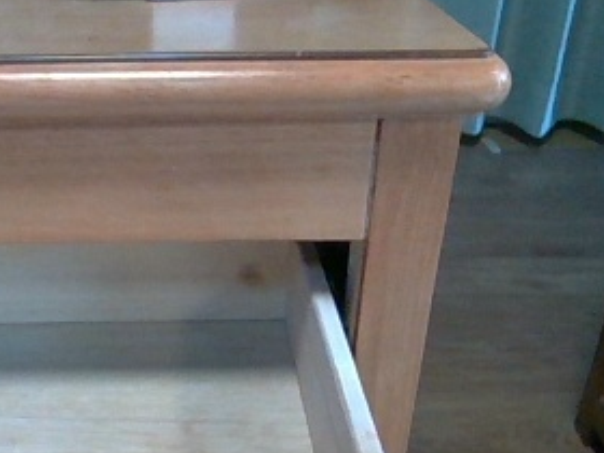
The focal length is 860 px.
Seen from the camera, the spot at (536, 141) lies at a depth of 179.7 centimetres.
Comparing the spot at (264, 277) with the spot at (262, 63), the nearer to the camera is the spot at (262, 63).
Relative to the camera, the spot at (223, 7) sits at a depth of 46.0 centimetres.
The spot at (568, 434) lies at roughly 95.7 centimetres from the camera.
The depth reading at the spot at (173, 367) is 49.9 centimetres.
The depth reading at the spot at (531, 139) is 180.9 centimetres.
